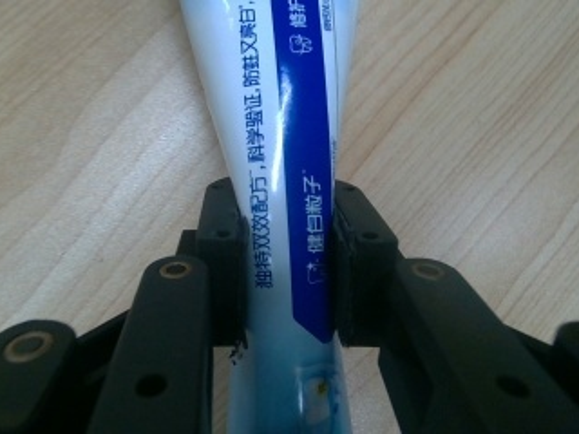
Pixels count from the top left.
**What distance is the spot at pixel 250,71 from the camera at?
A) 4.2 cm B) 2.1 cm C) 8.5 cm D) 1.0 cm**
C) 8.5 cm

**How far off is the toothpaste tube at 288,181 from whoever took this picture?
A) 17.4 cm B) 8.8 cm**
B) 8.8 cm

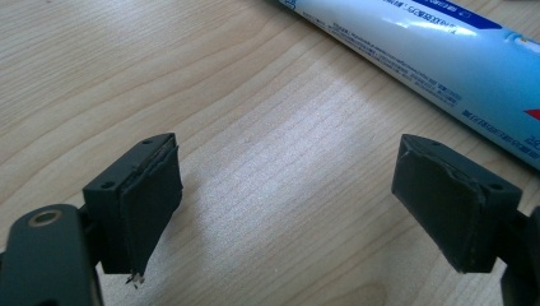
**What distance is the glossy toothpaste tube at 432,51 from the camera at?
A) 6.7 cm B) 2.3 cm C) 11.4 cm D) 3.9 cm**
C) 11.4 cm

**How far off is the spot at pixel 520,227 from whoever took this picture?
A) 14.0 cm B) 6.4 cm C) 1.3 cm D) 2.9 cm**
B) 6.4 cm

